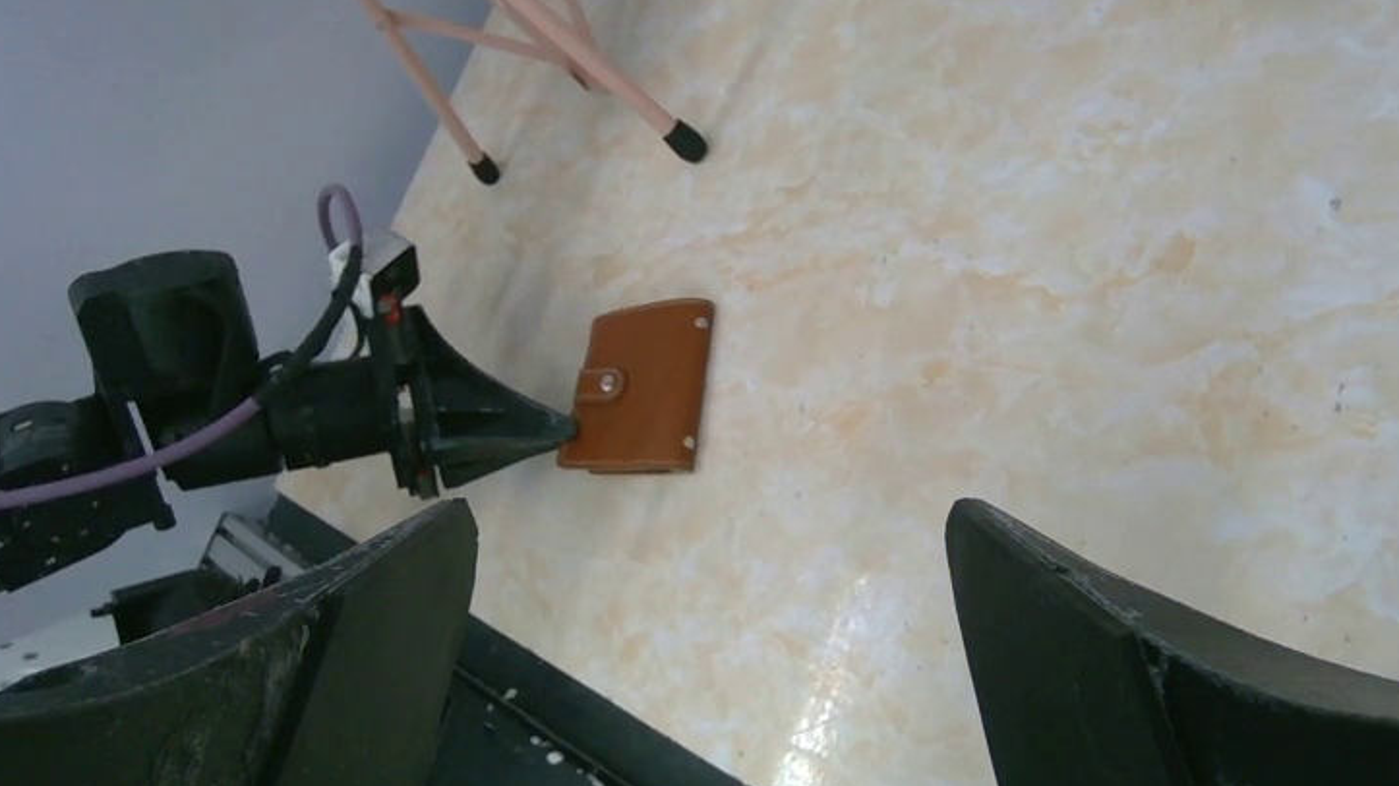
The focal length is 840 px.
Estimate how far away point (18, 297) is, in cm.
62.6
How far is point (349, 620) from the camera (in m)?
0.096
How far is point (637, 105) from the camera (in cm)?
52.6
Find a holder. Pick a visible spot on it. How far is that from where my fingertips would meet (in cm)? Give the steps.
Where the fingertips would meet: pixel (709, 514), depth ≈ 14.9 cm
Holder: pixel (641, 390), depth ≈ 48.1 cm
Forward = object depth - fingertip depth = 48.1 - 14.9 = 33.2 cm
Right of the fingertips ≈ -4.8 cm
Down from the fingertips ≈ -2.6 cm
Distance = sqrt(forward^2 + right^2 + down^2) = sqrt(33.2^2 + (-4.8)^2 + (-2.6)^2) = 33.6 cm
